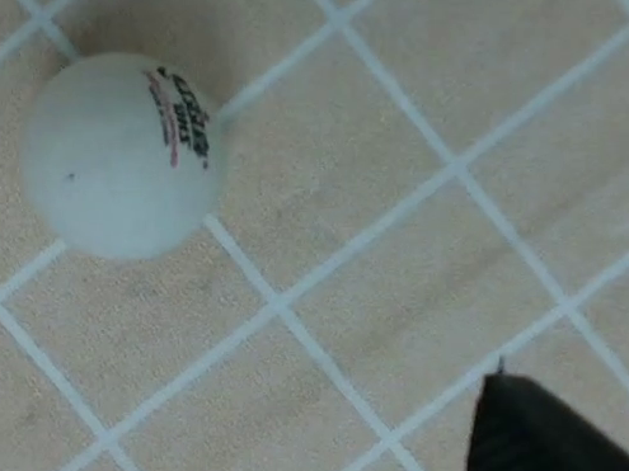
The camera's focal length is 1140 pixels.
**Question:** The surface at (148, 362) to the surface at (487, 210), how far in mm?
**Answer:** 79

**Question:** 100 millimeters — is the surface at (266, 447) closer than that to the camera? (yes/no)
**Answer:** no

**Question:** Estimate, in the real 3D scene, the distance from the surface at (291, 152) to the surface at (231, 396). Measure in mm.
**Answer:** 55

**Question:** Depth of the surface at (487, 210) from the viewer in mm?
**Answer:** 250

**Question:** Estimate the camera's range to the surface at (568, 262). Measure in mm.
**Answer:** 255

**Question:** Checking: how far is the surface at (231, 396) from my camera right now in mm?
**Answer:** 251

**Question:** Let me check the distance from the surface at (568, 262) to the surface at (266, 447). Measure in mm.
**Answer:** 76

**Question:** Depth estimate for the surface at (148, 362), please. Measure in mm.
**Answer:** 247

